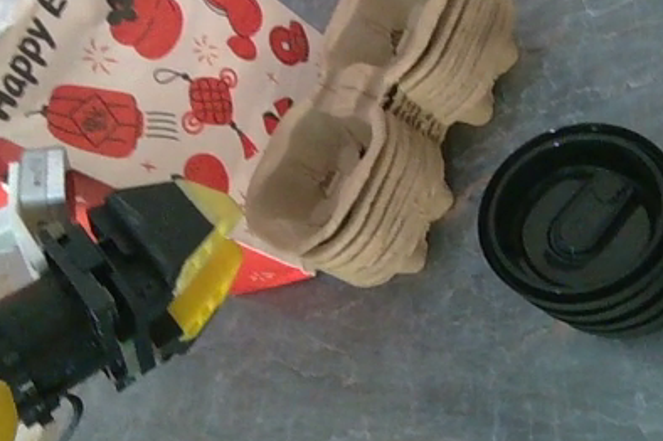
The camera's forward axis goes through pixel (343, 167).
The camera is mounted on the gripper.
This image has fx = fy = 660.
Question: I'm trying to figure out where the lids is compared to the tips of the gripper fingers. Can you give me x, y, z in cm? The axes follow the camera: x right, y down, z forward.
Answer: (11.5, -0.7, 20.5)

